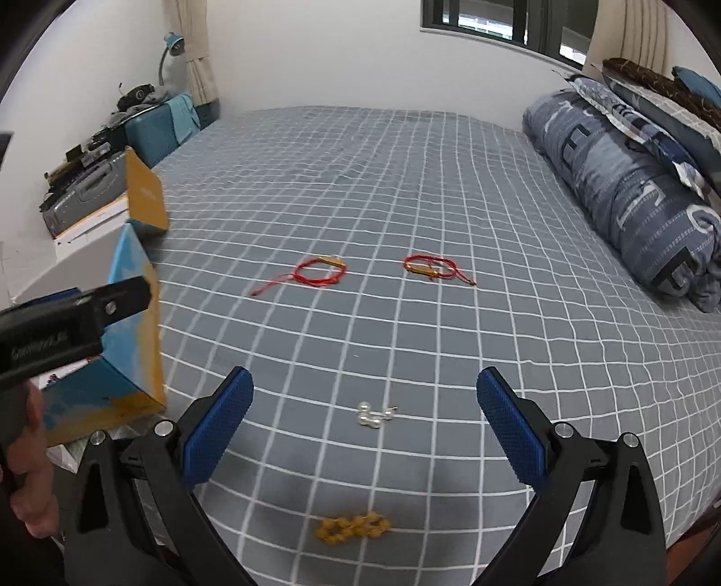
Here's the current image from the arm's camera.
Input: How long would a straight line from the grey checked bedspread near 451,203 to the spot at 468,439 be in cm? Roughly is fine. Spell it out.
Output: forty-seven centimetres
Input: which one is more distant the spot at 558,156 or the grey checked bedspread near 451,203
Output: the spot at 558,156
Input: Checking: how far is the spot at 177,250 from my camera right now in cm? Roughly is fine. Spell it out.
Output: forty-one centimetres
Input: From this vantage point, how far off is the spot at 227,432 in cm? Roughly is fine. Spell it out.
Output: eight centimetres
